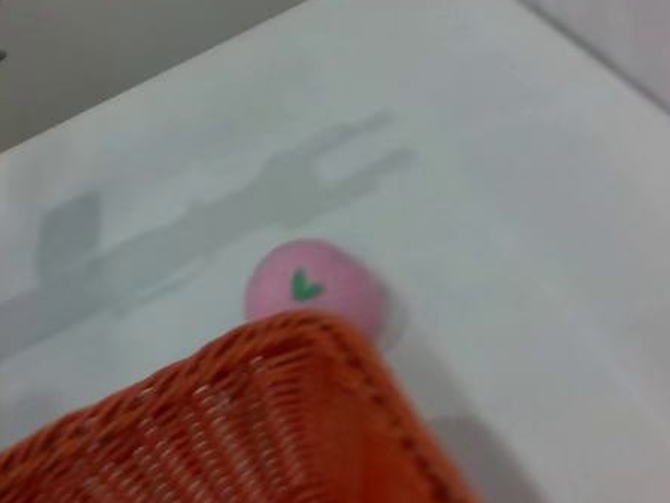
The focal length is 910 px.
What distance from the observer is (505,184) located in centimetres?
62.4

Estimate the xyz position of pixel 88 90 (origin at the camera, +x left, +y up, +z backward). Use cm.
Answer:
(26.5, 17.4, -99.1)

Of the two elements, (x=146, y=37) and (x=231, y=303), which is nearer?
(x=231, y=303)

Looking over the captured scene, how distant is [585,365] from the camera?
50.7cm

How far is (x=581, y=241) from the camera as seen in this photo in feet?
1.866

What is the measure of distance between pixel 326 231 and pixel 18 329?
0.796 feet

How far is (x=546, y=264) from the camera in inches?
22.25

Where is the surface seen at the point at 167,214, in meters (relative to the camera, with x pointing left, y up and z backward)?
(0.132, 0.029, -0.721)

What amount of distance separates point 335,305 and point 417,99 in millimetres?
226

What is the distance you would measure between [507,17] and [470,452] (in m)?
0.402

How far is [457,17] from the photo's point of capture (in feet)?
2.557

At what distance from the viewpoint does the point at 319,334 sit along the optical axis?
1.484 ft

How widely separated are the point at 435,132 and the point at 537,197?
112mm

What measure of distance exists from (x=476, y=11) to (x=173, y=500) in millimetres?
485

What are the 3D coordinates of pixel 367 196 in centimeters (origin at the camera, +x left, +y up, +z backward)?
(-2.3, 4.0, -66.0)

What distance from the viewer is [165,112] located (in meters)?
0.829

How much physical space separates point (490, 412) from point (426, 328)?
0.248ft

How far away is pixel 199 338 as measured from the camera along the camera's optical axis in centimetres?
61.4

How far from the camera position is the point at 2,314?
699 millimetres

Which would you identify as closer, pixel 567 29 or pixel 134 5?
pixel 567 29

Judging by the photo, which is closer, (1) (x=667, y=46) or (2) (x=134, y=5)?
(1) (x=667, y=46)
